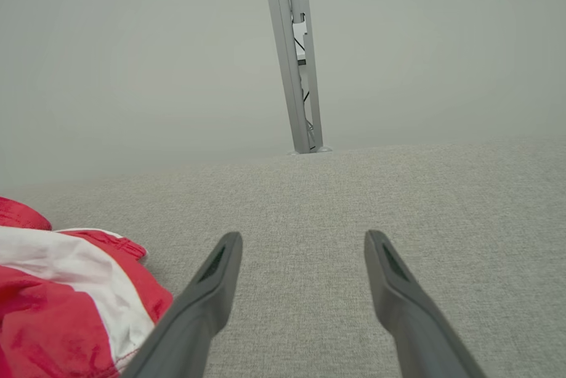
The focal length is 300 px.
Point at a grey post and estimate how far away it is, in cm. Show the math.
Position in the image: (293, 59)
Edges: (279, 60), (314, 56)
Size in the image = sqrt((314 - 279)**2 + (60 - 56)**2) = 35 px
Real size ~ 6.9 cm
Distance from the camera = focal length * real size / size in the image = 300 * 6.9 / 35 = 59.1 cm
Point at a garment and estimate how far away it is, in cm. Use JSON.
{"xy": [15, 287], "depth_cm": 16.0}
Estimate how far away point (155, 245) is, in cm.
26.2
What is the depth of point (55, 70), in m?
0.626
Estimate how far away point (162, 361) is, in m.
0.062
